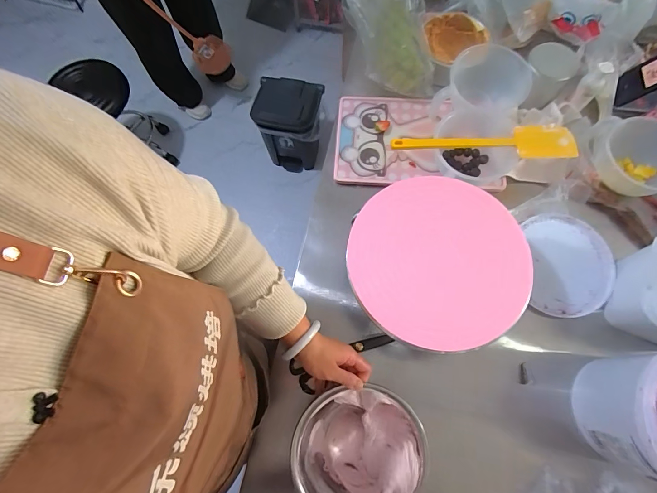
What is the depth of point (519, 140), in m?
0.616
